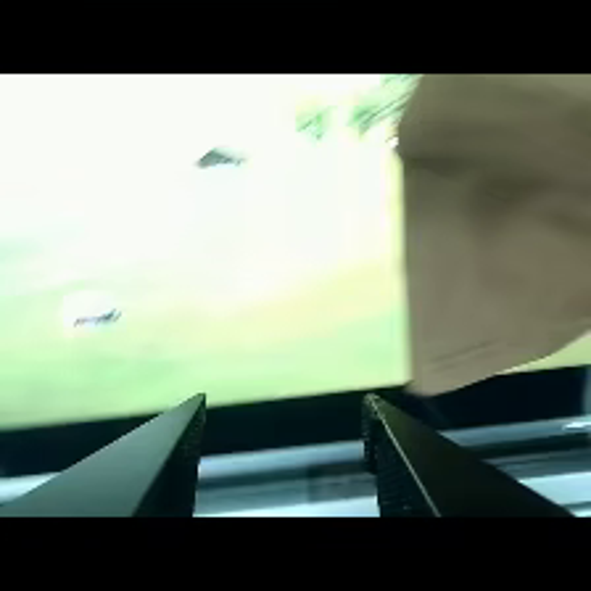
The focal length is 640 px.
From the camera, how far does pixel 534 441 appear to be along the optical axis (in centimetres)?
40.0

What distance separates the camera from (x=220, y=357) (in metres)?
0.368

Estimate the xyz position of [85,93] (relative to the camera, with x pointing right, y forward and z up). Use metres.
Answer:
(-0.098, 0.325, 0.110)

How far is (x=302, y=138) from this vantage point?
0.335m

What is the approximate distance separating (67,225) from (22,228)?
0.082 feet

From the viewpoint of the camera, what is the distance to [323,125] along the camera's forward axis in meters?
0.334

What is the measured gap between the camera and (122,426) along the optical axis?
0.380 m

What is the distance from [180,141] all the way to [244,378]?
0.139m

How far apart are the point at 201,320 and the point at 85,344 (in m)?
0.068

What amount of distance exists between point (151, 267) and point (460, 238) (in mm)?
172

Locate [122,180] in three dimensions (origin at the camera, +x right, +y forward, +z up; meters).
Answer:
(-0.082, 0.338, 0.068)

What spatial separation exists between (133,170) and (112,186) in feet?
0.046

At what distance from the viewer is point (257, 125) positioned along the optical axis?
0.333 m

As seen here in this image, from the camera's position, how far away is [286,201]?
343 mm

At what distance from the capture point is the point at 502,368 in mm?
380

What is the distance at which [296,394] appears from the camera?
0.379 metres

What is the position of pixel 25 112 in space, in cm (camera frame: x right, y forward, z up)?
(-13.0, 32.9, 10.2)

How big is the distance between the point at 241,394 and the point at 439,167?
0.171 metres
